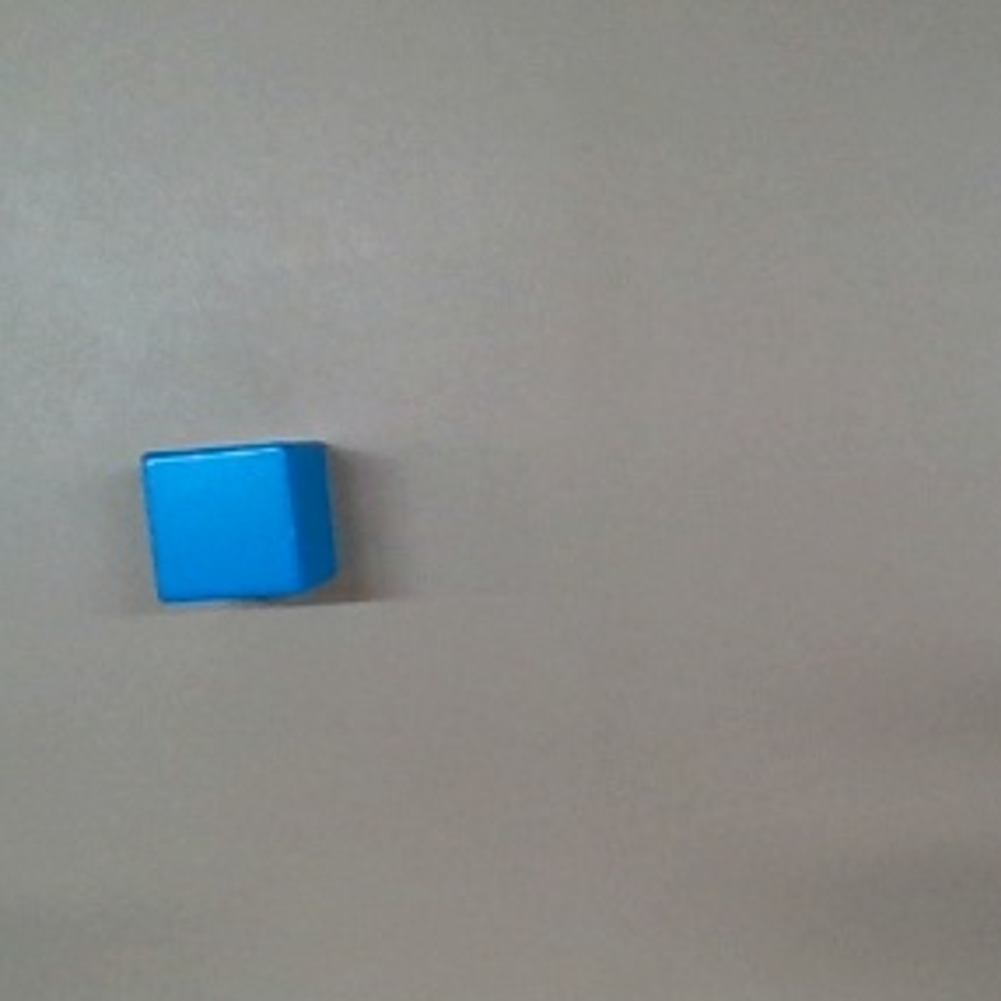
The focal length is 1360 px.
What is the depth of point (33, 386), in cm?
48.7
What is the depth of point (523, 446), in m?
0.485
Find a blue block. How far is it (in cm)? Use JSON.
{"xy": [236, 512], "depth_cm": 44.4}
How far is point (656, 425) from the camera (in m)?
0.482
